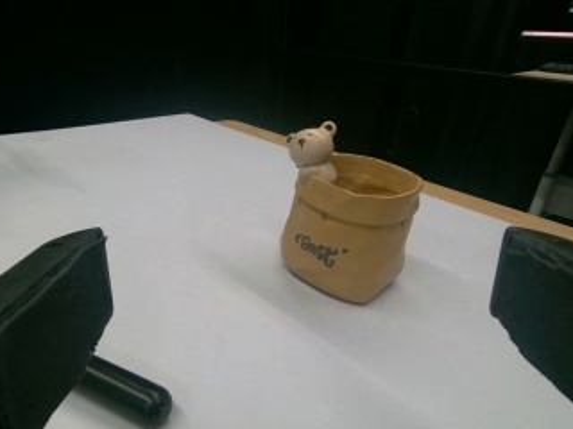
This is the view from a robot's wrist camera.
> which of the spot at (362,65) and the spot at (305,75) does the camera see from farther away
The spot at (305,75)
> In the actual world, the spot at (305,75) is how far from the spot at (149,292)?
Roughly 1.477 m
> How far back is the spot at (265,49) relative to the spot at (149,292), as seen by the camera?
Roughly 1.268 m
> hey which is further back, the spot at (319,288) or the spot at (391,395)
The spot at (319,288)
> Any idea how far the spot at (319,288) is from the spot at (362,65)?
Roughly 1.164 m
